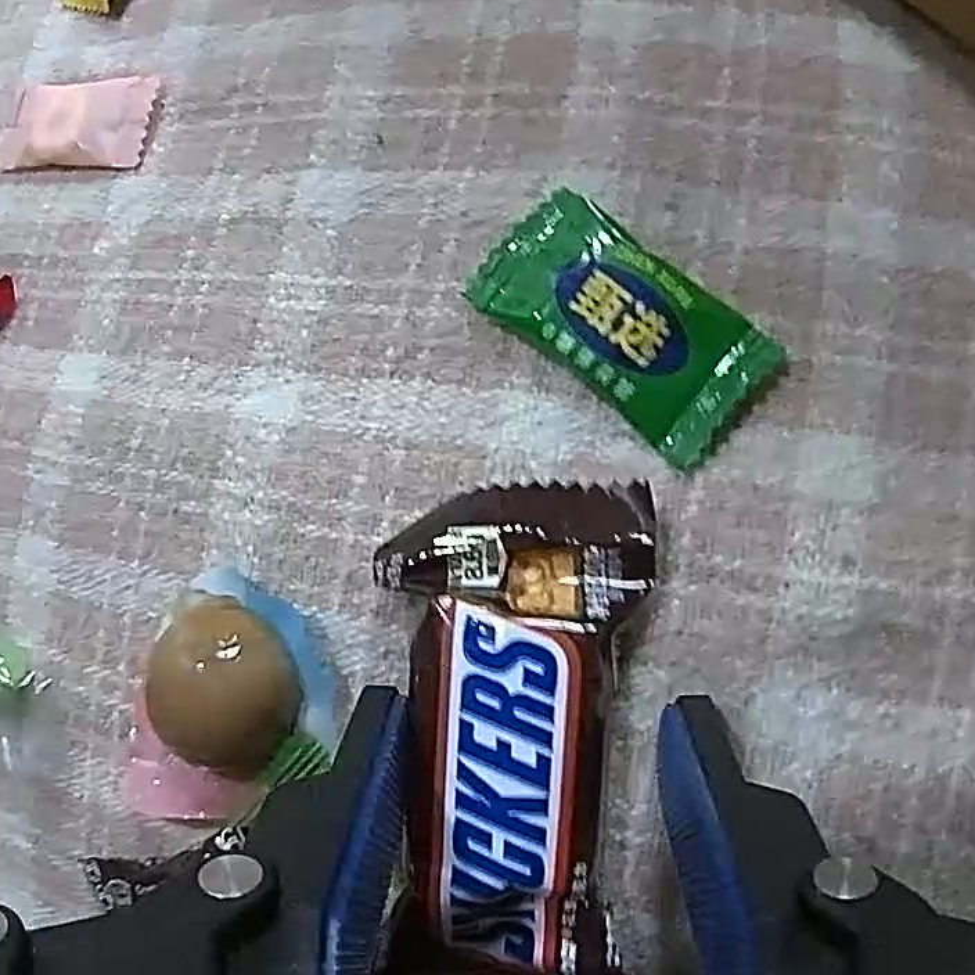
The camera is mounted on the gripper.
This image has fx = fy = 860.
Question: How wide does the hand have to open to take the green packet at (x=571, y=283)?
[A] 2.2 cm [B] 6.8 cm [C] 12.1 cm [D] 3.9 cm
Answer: [A] 2.2 cm

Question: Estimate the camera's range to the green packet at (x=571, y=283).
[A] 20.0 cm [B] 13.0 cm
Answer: [B] 13.0 cm

